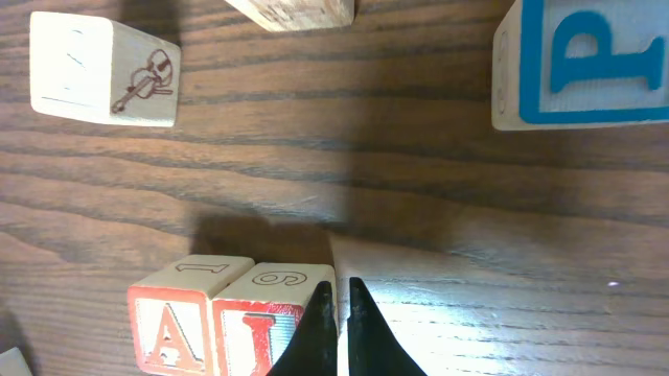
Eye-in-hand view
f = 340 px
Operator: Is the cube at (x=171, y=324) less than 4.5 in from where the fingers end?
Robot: Yes.
